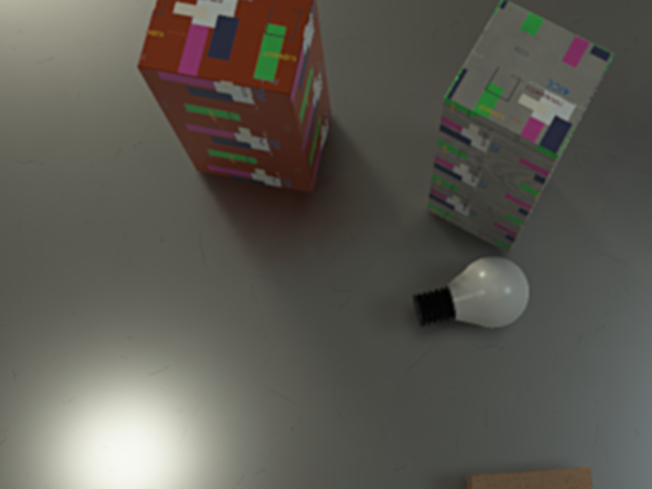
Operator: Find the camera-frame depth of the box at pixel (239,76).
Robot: Roughly 54.5 centimeters from the viewpoint.
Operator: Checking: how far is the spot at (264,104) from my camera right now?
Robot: I'd estimate 56.3 centimeters.
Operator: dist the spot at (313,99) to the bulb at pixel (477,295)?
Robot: About 17.4 centimeters, straight-line.
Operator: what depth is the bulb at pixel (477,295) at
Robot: 64.1 centimeters or so.
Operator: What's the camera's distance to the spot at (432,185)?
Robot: Roughly 64.9 centimeters.
